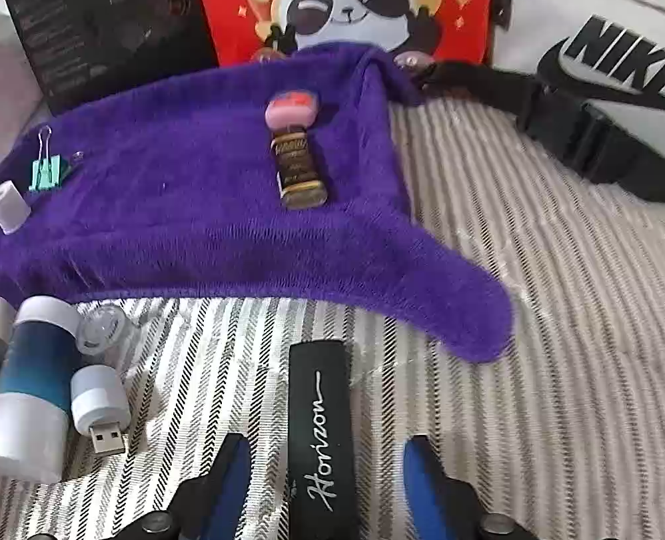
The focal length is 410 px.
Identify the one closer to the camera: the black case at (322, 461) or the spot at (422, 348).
the black case at (322, 461)
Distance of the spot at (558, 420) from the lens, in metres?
0.124 metres
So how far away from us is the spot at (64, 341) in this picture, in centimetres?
14.2 centimetres
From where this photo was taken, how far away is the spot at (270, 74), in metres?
0.291 metres
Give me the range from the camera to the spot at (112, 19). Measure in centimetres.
29.0 centimetres
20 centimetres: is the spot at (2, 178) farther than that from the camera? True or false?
true
